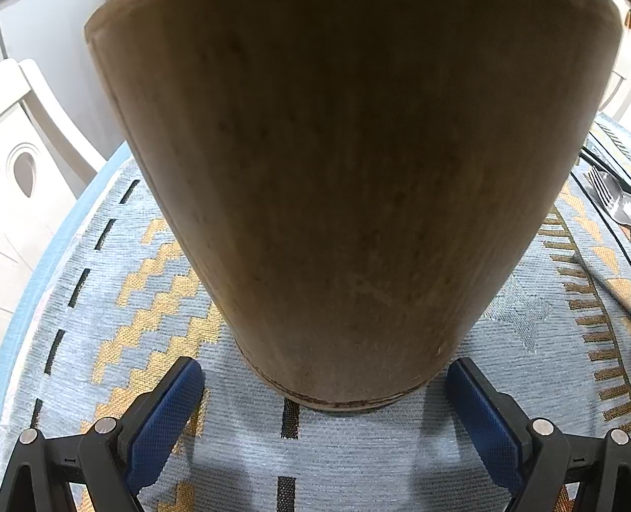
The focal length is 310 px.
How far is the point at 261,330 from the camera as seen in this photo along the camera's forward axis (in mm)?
69

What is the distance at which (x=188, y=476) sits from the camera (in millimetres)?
85

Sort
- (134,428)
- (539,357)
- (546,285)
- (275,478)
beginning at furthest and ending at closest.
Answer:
(546,285)
(539,357)
(275,478)
(134,428)

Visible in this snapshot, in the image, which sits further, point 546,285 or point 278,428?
point 546,285

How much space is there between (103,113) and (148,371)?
1088 millimetres

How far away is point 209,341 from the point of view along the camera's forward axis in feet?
0.401

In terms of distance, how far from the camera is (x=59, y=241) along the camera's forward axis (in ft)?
0.552

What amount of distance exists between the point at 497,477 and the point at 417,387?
4.5 centimetres

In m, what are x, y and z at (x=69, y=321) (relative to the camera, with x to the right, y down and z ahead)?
(-0.132, 0.033, 0.127)

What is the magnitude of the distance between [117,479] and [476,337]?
13.5 centimetres

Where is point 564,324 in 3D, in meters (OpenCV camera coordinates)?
(0.124, 0.032, 0.117)

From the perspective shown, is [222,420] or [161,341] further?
[161,341]

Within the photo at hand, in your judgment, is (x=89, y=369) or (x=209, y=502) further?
(x=89, y=369)

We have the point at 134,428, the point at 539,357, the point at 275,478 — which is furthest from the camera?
the point at 539,357

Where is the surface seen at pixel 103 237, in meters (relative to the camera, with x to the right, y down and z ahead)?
(-0.133, -0.013, 0.165)

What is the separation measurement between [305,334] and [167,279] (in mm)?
107

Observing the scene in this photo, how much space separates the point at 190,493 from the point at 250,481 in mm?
24

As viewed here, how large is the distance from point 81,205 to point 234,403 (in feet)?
0.659

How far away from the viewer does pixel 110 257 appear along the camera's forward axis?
6.10 inches

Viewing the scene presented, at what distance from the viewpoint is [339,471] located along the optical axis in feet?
0.287

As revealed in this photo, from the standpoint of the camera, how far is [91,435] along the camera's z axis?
0.057m

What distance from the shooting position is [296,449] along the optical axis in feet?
0.306

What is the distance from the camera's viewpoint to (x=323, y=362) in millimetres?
72
